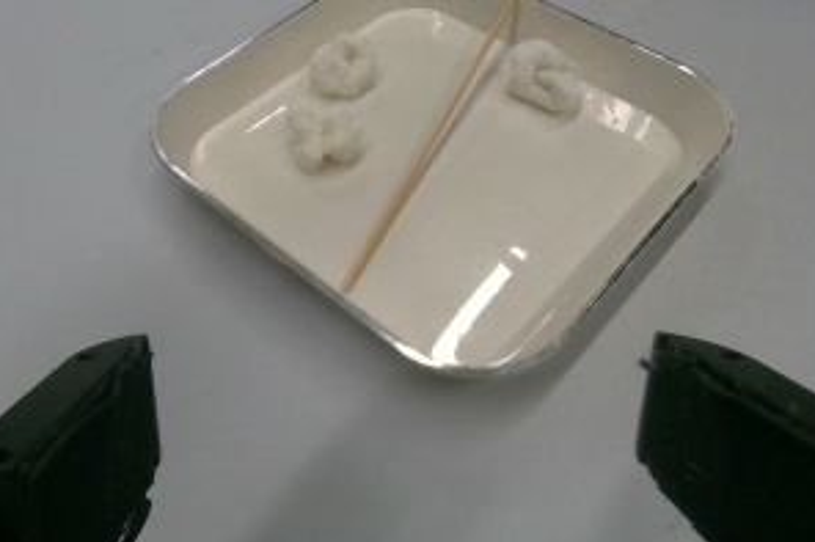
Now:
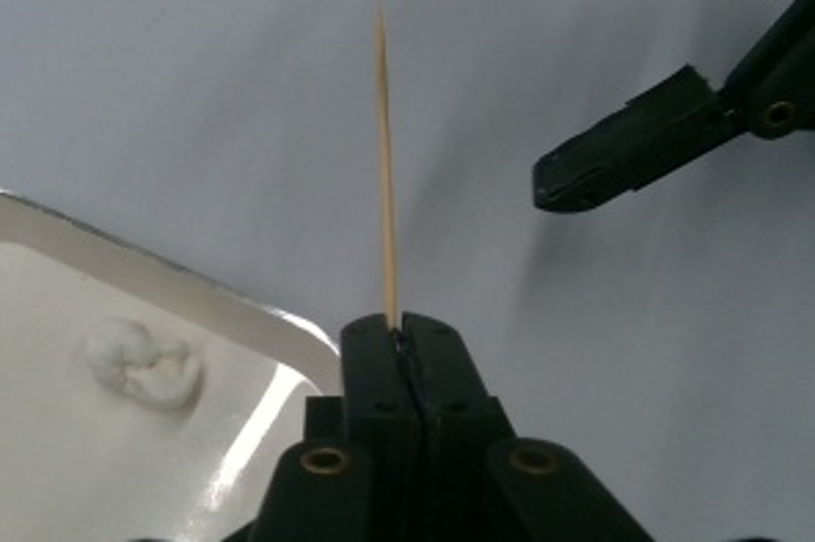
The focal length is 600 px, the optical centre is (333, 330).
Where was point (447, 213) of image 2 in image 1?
[778, 57]
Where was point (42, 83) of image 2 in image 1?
out of view
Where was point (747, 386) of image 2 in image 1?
out of view
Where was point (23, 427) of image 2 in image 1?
[444, 104]
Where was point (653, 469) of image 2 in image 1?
out of view
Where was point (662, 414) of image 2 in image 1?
out of view
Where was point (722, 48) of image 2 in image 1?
out of view
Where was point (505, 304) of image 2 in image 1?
out of view
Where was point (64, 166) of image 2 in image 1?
out of view
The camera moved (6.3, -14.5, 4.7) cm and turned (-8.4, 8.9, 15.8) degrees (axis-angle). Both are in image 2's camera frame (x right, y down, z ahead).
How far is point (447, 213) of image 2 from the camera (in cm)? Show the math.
Same point in image 1: (778, 57)
Lens distortion: small
Without the rotation = (778, 57) rotated by (8.4, -8.9, -15.8) degrees = (582, -128)
Parallax in y = -128 - 213 = -341 px
Pixels from centre = -128 - 330 = -458 px
Depth = (focal length * move down - pixels from centre * move ahead) / parallax = (600 * (-14.5) - (-458) * 4.7) / (-341) = (-8700 - (-2152.6)) / (-341) = -6547.4 / (-341) = 19.2 cm
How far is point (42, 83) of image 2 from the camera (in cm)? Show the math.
Same point in image 1: out of view, so can't triangulate
Depth by eye ~ 21.0 cm
